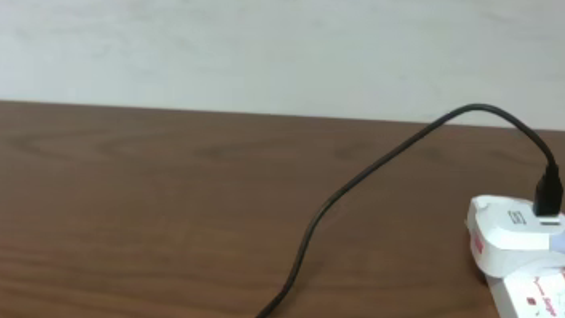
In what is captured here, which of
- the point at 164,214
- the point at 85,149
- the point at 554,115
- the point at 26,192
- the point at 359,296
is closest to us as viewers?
the point at 359,296

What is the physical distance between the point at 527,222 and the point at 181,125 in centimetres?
39.5

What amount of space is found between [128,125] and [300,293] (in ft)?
1.09

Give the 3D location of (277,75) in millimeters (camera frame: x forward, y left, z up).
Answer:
(611, 3, 95)

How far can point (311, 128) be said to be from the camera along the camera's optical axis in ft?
1.94

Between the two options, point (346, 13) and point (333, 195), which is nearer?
point (333, 195)

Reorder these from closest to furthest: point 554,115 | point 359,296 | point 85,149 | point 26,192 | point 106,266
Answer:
point 359,296
point 106,266
point 26,192
point 85,149
point 554,115

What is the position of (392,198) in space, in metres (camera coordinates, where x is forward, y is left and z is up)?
(0.456, -0.099, -0.036)

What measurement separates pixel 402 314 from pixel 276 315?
0.272 feet

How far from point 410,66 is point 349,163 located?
0.506 feet

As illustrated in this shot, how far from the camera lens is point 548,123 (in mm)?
598

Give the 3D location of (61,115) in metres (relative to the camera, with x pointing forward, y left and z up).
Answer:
(0.622, 0.246, 0.047)

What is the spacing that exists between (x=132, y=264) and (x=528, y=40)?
46.9 cm

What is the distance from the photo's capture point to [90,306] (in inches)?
13.67

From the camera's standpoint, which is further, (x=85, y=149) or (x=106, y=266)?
(x=85, y=149)

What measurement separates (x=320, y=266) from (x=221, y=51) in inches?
12.50

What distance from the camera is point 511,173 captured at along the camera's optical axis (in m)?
0.49

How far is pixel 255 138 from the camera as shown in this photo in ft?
1.87

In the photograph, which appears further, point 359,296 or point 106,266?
point 106,266

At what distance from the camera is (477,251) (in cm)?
34.4

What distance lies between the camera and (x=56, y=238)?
1.356 ft

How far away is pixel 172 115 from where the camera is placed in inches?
24.50

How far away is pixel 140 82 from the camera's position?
63.3 centimetres
